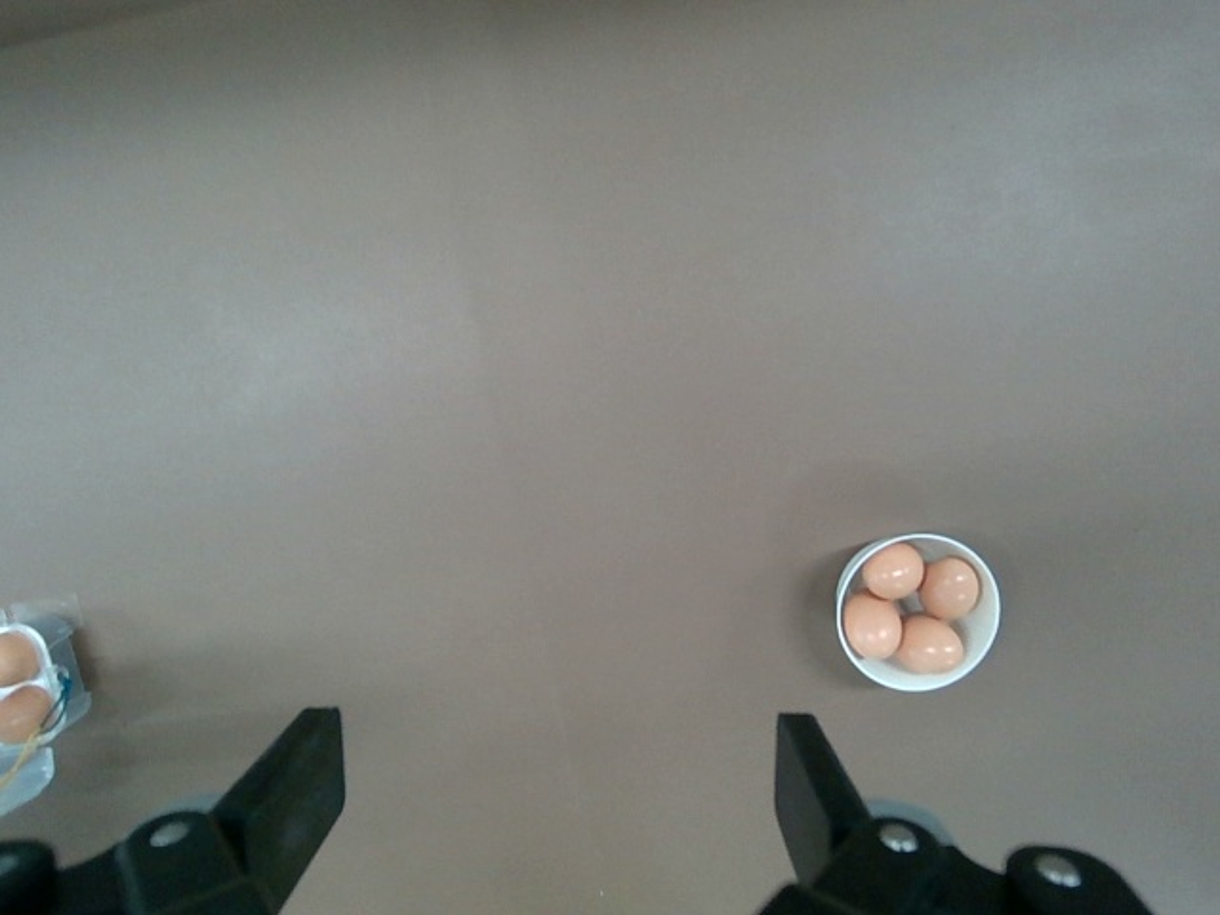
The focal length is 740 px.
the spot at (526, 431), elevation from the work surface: 0.0 centimeters.
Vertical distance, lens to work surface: 56.9 centimeters.
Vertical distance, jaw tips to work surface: 41.4 centimeters.
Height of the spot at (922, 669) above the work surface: 5.1 centimeters.
